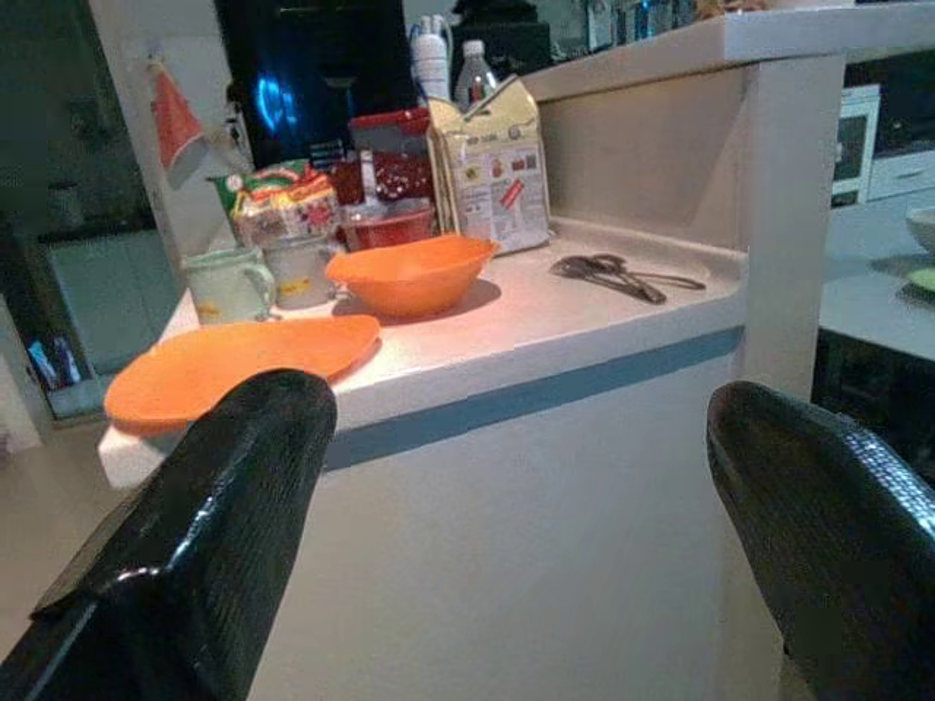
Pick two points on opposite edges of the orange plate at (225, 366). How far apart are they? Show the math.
Real span ≈ 22.9 cm
Opposite edges: (104, 402), (377, 321)
Span in pixels = √((377 − 104)² + (402 − 321)²) = 285 px
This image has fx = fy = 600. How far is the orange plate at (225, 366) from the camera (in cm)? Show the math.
Distance from the camera = focal length × real span ÷ span in pixels = 600 × 22.9 ÷ 285 = 48.2 cm
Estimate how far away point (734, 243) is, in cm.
58.7
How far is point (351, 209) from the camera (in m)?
0.850
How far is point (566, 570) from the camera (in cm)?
62.6
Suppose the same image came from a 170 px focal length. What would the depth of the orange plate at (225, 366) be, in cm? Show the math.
Distance from the camera = focal length × real span ÷ span in pixels = 170 × 22.9 ÷ 285 = 13.7 cm
